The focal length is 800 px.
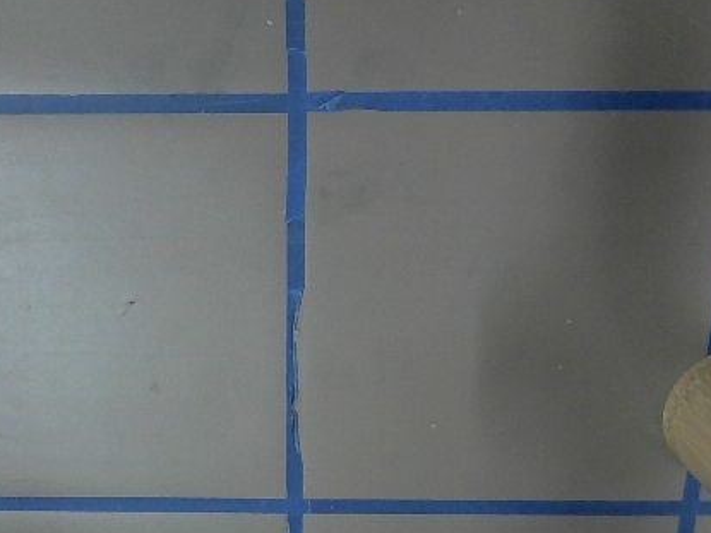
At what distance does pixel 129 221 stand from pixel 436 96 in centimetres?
17.7

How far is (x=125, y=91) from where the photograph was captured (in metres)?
0.413

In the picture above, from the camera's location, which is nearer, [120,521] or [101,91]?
[101,91]

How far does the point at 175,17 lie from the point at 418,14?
0.123 metres

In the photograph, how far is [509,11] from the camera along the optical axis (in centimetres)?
41.5

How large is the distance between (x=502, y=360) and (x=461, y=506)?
9.6 centimetres

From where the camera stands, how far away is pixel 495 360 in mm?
461

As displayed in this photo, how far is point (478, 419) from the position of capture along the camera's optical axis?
1.541ft

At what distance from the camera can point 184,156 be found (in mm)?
423

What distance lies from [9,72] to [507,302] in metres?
0.295

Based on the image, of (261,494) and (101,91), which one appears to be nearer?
(101,91)

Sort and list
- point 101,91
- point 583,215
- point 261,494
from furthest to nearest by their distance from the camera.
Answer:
point 261,494 > point 583,215 > point 101,91

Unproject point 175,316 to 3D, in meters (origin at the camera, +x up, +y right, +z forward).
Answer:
(-0.028, -0.102, 0.444)

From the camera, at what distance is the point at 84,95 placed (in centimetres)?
41.2

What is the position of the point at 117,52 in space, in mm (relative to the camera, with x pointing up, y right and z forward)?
(110, -123, 408)

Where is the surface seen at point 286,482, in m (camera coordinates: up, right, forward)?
(-0.130, -0.041, 0.474)

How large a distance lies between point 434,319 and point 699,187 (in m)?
0.156

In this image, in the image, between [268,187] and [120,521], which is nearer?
[268,187]

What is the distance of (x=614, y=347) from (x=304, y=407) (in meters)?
0.180

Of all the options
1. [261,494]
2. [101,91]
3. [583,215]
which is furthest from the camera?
[261,494]

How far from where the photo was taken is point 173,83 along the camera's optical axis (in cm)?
41.4

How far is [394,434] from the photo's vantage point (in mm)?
469

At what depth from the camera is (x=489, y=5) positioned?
41.3cm
